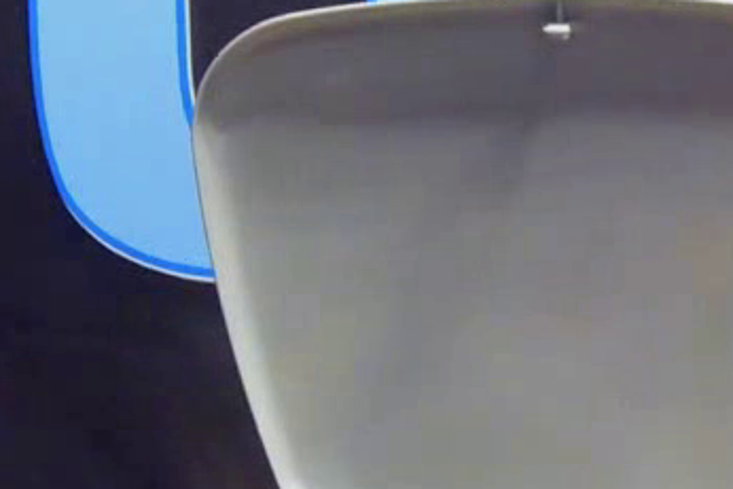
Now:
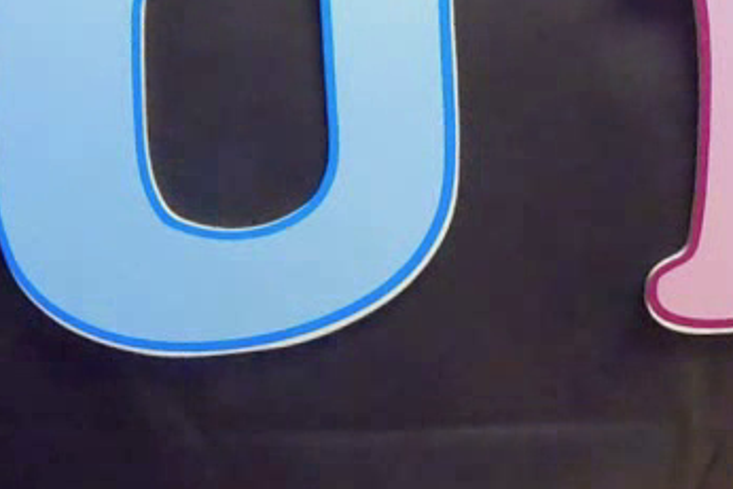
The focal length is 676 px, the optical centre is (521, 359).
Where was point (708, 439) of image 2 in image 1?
out of view
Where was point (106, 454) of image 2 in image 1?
[154, 370]
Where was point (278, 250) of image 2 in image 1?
hidden
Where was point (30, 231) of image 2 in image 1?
[80, 163]
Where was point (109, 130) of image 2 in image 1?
[159, 70]
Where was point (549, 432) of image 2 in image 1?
hidden
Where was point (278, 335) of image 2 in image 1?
hidden
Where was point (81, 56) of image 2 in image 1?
out of view
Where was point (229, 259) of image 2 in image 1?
hidden
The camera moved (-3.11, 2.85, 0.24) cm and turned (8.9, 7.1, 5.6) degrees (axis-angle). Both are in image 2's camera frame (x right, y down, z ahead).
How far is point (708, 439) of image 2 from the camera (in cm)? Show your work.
In image 1: out of view, so can't triangulate
Depth ≈ 44.0 cm
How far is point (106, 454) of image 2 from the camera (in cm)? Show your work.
In image 1: (154, 370)
Lens distortion: too large to triangulate
Depth ≈ 37.9 cm
